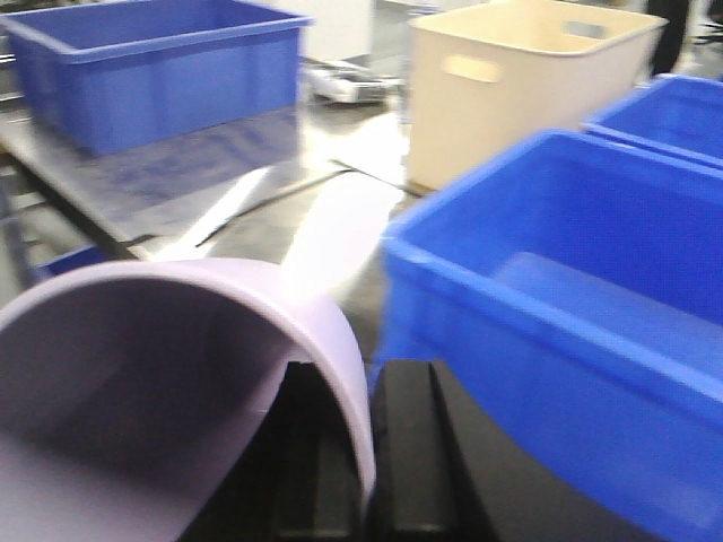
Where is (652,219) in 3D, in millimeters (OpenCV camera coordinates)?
(297, -34, 573)

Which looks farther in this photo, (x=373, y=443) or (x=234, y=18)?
(x=234, y=18)

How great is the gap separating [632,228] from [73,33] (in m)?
1.028

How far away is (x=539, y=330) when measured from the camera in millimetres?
343

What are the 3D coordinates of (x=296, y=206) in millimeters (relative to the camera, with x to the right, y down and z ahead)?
(-92, -66, 793)

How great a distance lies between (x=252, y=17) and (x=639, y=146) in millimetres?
888

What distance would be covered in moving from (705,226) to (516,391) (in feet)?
1.004

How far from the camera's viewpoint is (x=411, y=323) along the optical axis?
1.375 feet

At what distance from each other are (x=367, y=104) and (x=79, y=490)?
3.648ft

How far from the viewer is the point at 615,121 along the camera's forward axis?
0.681 m

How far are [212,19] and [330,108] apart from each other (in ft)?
1.237

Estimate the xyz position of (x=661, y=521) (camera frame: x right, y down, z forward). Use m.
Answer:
(0.186, 0.166, 0.348)

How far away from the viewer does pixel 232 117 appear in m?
1.050

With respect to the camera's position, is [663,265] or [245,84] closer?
[663,265]

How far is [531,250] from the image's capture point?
67.4 centimetres

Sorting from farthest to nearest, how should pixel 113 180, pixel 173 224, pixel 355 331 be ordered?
1. pixel 113 180
2. pixel 173 224
3. pixel 355 331

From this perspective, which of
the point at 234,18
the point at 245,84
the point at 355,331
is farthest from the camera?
the point at 234,18

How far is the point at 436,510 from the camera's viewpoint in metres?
0.082

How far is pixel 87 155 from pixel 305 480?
92.3cm

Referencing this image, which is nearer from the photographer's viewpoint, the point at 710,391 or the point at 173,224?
the point at 710,391

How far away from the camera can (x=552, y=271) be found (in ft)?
2.141

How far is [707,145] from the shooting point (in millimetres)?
826

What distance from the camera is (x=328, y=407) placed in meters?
0.107
